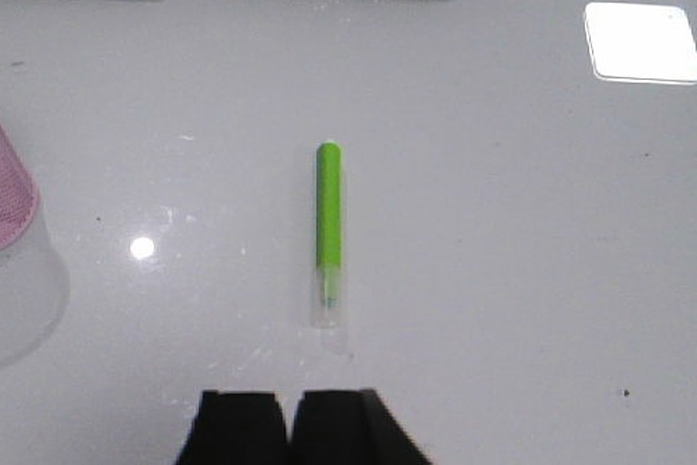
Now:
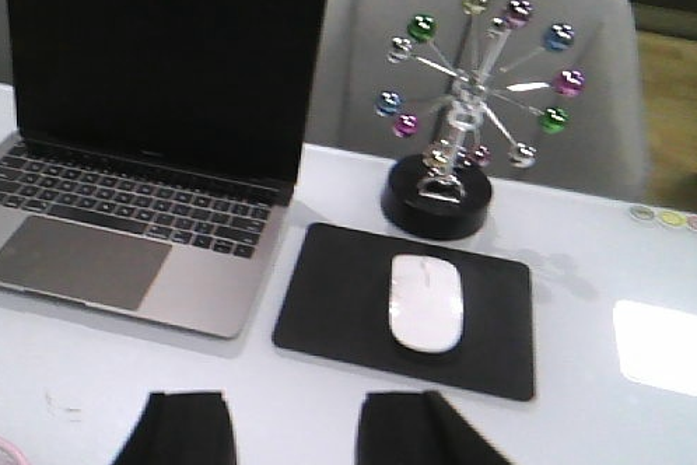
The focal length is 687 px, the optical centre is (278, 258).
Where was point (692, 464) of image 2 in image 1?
[599, 16]
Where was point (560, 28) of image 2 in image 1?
out of view
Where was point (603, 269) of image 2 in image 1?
out of view
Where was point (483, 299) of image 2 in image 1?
out of view
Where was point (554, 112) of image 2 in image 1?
out of view
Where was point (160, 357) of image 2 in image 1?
[89, 9]
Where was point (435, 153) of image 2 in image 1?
out of view
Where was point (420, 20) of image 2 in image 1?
out of view
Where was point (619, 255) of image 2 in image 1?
out of view
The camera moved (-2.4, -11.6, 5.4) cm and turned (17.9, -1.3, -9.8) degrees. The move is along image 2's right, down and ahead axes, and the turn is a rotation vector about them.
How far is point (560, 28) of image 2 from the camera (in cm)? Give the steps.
Same point in image 1: out of view, so can't triangulate
Estimated depth ≈ 56.0 cm
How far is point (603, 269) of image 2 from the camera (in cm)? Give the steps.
Same point in image 1: out of view, so can't triangulate
Estimated depth ≈ 64.2 cm
